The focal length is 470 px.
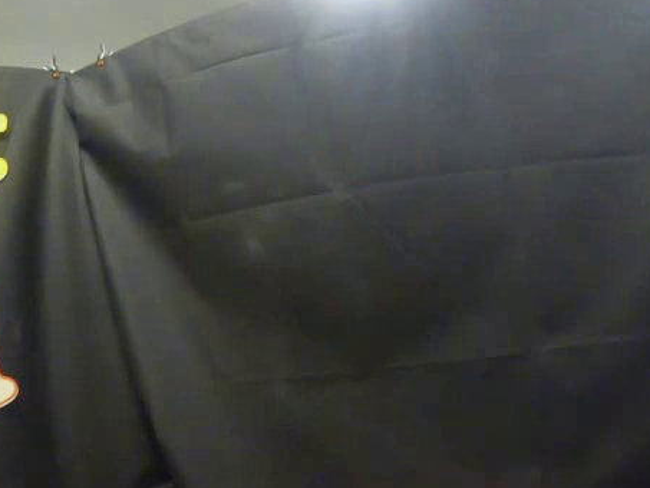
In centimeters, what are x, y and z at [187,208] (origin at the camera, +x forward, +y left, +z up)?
(92.0, 28.0, 8.9)

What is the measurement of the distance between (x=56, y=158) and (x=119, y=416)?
2.392 ft

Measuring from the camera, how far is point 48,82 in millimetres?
1071

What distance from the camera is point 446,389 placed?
2.357 ft

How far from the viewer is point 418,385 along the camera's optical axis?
0.735 metres

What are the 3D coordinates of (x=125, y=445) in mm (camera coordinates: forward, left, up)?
(829, 425, -488)

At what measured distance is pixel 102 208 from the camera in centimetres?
98.0

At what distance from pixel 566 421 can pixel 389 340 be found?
13.87 inches

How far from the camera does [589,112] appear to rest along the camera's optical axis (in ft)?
2.236

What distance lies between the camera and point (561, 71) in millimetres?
702

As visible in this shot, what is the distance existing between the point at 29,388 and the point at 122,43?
1218 mm

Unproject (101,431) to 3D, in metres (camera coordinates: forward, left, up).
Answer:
(0.808, 0.471, -0.442)

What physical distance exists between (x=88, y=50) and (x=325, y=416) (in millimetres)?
1384

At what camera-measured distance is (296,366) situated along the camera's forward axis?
81.0cm

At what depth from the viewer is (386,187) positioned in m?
0.790

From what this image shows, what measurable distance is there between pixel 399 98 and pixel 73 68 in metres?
1.020

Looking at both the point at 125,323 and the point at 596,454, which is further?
the point at 125,323

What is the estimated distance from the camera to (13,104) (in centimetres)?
95.8

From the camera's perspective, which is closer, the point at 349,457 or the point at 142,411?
the point at 349,457

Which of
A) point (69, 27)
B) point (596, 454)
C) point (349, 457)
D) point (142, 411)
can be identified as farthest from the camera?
point (69, 27)

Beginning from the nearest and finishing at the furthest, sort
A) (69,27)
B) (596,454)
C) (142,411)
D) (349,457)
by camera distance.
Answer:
(596,454) < (349,457) < (142,411) < (69,27)

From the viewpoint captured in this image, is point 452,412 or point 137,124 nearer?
point 452,412

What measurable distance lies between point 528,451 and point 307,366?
0.439 m
